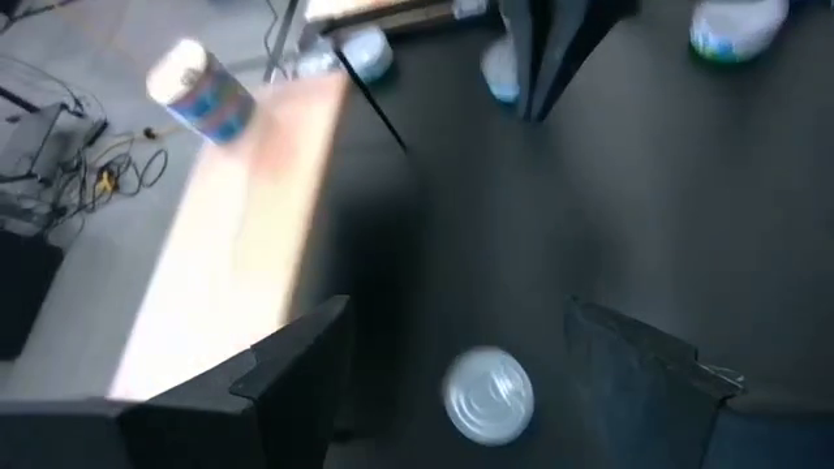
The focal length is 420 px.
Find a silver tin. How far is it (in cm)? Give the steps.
Pixel: (489, 394)
Endpoints: (456, 427), (519, 365)
Apparent size = √((519 - 456)² + (427 - 365)²) = 88 px
Physical size ≈ 8.9 cm
Distance = focal length × physical size / apparent size = 420 × 8.9 / 88 = 42.5 cm
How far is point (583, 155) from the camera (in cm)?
51.6
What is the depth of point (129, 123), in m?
2.540
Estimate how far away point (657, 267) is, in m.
0.436
